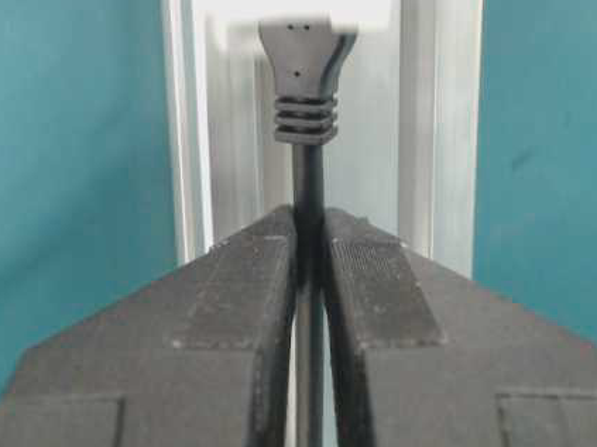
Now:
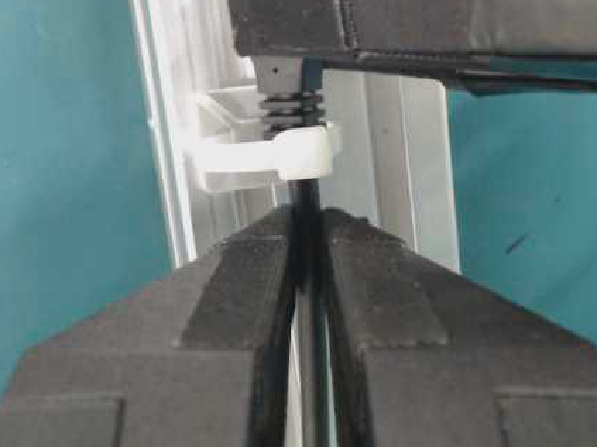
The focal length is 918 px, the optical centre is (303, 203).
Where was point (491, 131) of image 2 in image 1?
[511, 39]
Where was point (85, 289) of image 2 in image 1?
[73, 156]
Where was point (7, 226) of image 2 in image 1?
out of view
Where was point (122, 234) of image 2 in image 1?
[118, 101]
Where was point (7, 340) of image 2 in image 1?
out of view
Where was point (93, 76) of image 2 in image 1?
out of view
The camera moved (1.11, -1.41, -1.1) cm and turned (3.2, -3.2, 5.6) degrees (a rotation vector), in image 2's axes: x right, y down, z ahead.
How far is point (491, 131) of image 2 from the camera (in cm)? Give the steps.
In image 1: (511, 39)
Lens distortion: small
With the camera's turn undone = (511, 39) rotated by (-3.2, 3.2, -5.6) degrees = (549, 67)
Disparity in y = 67 - 131 = -64 px
Pixels from centre = 67 - 203 = -136 px
Depth = (focal length * move down - pixels from centre * move ahead) / disparity = (918 * (-1.41) - (-136) * (-1.1)) / (-64) = (-1294.38 - 149.6) / (-64) = -1443.98 / (-64) = 22.6 cm
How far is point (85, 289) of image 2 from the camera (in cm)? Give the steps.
In image 1: (73, 156)
Lens distortion: small
With the camera's turn undone = (73, 156) rotated by (-3.2, 3.2, -5.6) degrees = (126, 227)
Disparity in y = 227 - 289 = -62 px
Pixels from centre = 227 - 203 = 24 px
Depth = (focal length * move down - pixels from centre * move ahead) / disparity = (918 * (-1.41) - 24 * (-1.1)) / (-62) = (-1294.38 - (-26.4)) / (-62) = -1267.98 / (-62) = 20.5 cm
